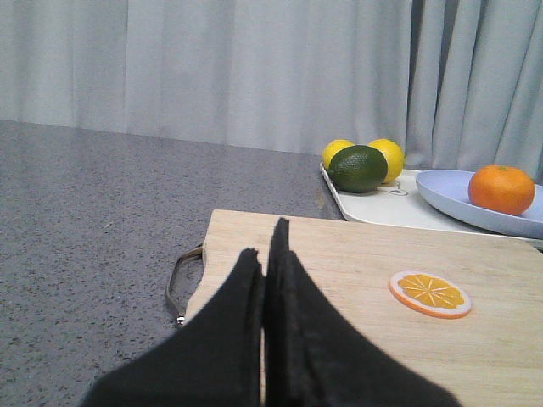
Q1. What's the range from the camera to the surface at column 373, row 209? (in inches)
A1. 21 inches

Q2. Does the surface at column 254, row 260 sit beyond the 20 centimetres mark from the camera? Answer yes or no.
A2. no

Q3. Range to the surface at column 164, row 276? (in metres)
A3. 0.32 metres

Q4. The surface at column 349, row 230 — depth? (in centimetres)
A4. 41 centimetres

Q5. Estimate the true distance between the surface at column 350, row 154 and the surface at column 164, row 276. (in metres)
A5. 0.33 metres

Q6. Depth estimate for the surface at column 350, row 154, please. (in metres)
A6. 0.56 metres

